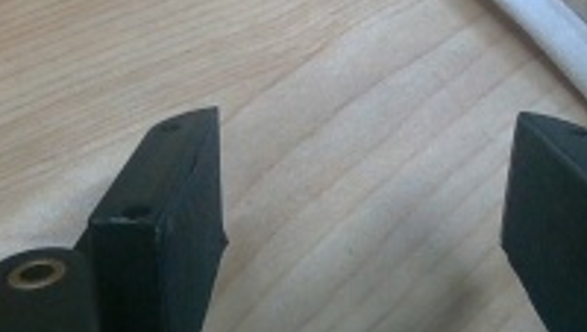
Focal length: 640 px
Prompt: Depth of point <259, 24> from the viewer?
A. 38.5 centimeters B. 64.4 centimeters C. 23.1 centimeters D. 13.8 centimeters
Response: D.

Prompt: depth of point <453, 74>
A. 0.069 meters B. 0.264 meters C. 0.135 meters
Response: C.

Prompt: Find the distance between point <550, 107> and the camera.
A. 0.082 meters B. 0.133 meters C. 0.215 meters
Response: B.

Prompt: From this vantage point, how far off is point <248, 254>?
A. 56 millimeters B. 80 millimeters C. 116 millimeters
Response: C.

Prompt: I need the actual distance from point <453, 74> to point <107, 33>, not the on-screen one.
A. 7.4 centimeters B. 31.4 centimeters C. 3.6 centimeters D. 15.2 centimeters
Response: A.

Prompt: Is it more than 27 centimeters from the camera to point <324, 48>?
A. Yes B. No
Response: B.

